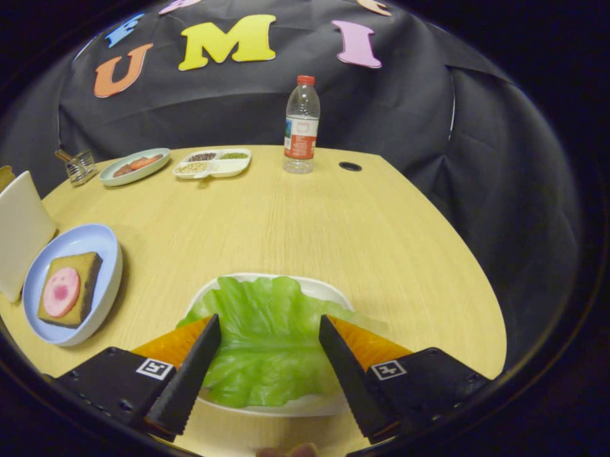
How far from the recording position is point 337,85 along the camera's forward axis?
0.527 metres

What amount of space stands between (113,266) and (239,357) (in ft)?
0.520

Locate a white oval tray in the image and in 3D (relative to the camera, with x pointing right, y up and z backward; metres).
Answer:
(320,289), at (0.016, -0.064, -0.182)

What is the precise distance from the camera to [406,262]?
0.769 ft

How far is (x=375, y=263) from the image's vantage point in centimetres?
22.9

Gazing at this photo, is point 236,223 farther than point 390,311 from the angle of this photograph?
Yes

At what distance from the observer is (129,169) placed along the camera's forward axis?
352mm

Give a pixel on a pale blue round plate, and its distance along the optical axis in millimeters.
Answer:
[104,244], 162 millimeters

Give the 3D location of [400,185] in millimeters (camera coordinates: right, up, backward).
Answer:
(221, 113, -421)

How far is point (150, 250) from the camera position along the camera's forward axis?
201mm

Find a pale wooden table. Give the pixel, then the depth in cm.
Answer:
(311, 222), 27.7 cm

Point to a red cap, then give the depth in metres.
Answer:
(305, 80), 0.270 metres

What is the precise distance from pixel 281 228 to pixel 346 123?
607 mm

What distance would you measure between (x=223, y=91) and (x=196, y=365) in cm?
79.3

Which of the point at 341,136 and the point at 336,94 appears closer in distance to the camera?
the point at 336,94

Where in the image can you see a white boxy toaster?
(12, 231)

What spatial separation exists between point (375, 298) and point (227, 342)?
146 millimetres

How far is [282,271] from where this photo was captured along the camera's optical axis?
0.676 ft

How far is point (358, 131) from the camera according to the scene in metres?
0.658

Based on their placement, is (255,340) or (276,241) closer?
(255,340)

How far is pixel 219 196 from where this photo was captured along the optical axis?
1.017 ft

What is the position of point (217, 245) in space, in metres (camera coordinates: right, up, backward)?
(-0.102, -0.023, -0.224)

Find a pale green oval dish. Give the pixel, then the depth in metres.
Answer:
[134,166], 0.355 metres
